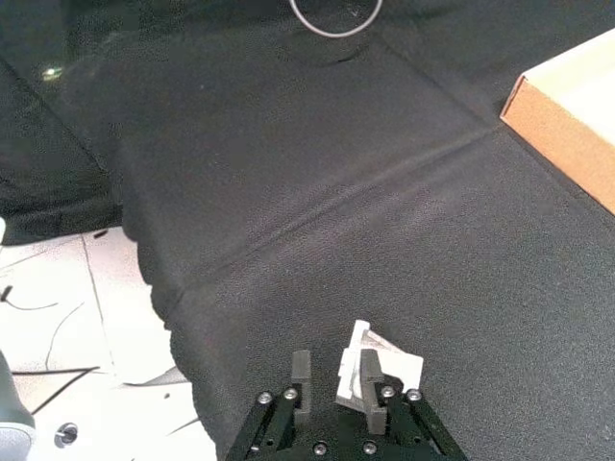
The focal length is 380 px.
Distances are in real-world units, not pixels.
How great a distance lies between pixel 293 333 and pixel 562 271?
0.554 ft

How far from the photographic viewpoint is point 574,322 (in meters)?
0.216

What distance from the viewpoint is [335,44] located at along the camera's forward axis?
342mm

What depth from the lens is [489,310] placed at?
0.220 metres

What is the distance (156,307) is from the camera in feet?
0.779

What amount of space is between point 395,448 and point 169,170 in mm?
236

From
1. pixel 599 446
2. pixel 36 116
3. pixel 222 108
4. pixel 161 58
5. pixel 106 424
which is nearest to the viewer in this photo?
pixel 599 446

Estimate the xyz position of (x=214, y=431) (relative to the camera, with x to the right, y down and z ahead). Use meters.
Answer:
(-0.048, 0.105, 0.197)

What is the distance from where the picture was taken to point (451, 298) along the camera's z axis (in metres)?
0.225

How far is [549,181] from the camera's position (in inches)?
10.33

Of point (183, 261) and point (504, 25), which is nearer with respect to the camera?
point (183, 261)

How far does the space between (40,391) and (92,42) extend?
81.9cm

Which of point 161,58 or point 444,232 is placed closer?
point 444,232

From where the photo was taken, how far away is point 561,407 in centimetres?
19.5

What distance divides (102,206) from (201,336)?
102.4cm

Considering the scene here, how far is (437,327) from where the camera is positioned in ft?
0.711

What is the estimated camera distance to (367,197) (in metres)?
0.261

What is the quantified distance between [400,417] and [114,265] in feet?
3.427

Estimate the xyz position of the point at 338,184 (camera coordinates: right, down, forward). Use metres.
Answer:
(0.023, -0.033, 0.266)

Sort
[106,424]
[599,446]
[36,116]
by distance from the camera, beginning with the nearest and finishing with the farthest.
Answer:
[599,446] < [106,424] < [36,116]

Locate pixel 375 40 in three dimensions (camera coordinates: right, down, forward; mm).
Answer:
(63, -174, 344)

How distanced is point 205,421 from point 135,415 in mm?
507
